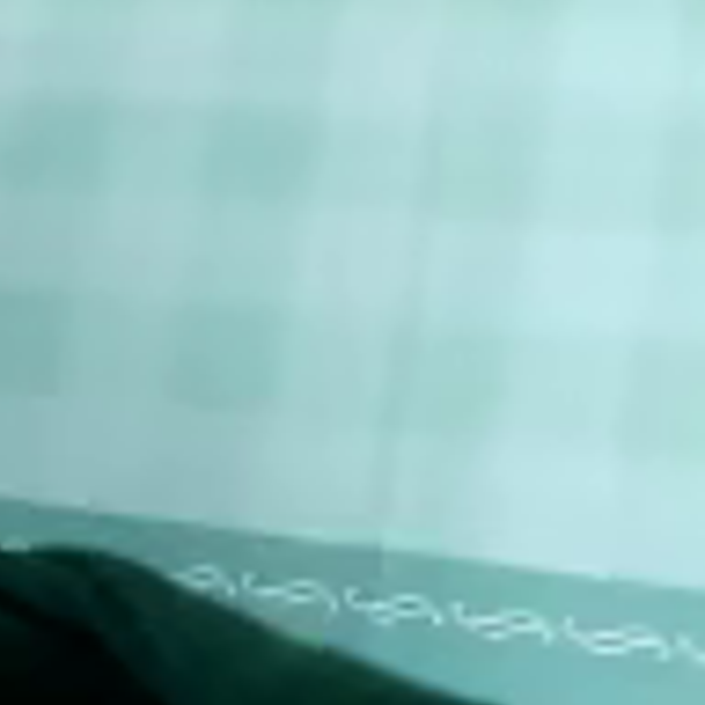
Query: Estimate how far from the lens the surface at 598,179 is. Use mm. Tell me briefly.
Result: That's 579 millimeters.
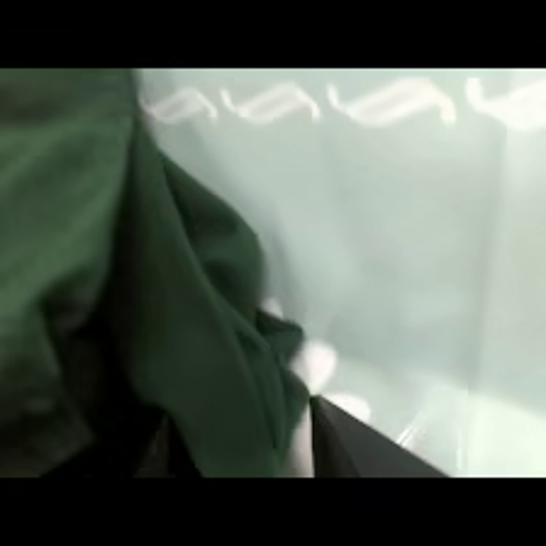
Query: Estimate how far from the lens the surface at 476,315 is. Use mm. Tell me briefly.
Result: That's 147 millimeters.
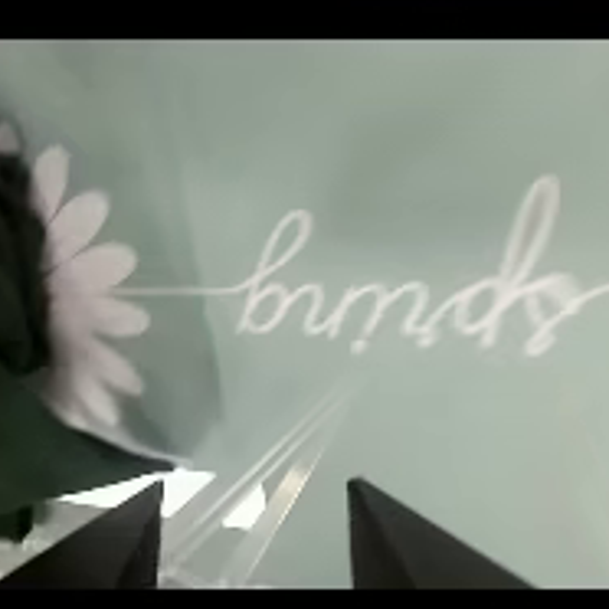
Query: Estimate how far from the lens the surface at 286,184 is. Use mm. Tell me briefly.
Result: That's 219 millimeters.
